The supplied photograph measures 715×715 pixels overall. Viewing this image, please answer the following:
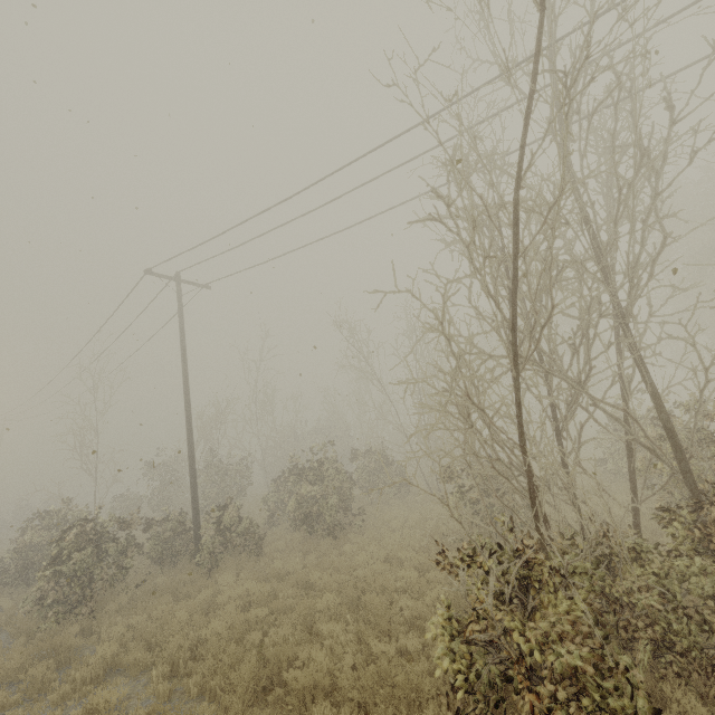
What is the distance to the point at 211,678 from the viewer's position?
23.0 feet

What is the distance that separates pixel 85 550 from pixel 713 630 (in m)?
14.8

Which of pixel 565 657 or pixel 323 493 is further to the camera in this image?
pixel 323 493

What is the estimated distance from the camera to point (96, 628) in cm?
1001

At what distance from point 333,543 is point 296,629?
4.58m

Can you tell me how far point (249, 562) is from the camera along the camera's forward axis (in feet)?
42.3

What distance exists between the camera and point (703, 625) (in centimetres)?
449

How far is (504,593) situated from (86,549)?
518 inches

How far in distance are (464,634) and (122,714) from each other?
6776 millimetres

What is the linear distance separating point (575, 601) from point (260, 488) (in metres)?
31.7

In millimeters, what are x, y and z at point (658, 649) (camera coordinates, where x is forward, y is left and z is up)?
(5012, -4221, -4096)

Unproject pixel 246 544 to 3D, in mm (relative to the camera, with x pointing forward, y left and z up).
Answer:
(14914, 4637, -7807)

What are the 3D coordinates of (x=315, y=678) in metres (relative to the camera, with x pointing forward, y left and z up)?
(5.91, 0.69, -5.31)

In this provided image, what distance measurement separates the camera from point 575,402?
274 inches

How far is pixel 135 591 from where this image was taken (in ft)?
41.1

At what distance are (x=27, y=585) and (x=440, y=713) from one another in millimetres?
17462

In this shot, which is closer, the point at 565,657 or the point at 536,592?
the point at 565,657

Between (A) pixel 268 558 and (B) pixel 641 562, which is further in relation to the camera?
(A) pixel 268 558

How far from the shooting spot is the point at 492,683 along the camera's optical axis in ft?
13.8

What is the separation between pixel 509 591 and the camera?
437cm

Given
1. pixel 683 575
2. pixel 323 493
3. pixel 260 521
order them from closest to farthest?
pixel 683 575 < pixel 323 493 < pixel 260 521

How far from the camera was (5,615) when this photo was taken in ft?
37.9

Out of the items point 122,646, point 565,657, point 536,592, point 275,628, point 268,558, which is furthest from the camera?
point 268,558
